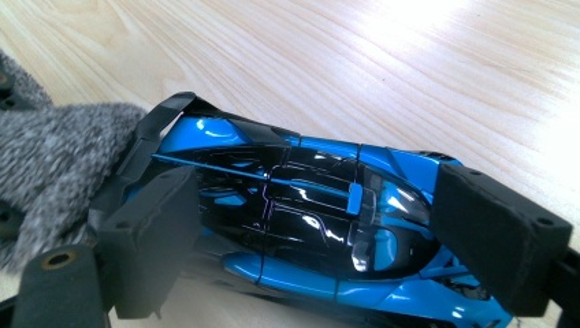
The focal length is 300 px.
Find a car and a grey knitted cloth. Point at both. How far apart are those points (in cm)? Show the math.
Car: pixel (316, 235), depth ≈ 9.7 cm
Grey knitted cloth: pixel (63, 142), depth ≈ 10.3 cm
Offset across the image ≈ 9.3 cm
Depth offset = 10.3 - 9.7 = 0.6 cm
Distance = sqrt(offset across the image^2 + depth offset^2) = sqrt(9.3^2 + 0.6^2) = 9.3 cm
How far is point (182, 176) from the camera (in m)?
0.08
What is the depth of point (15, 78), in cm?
12.7
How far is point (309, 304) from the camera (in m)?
0.10
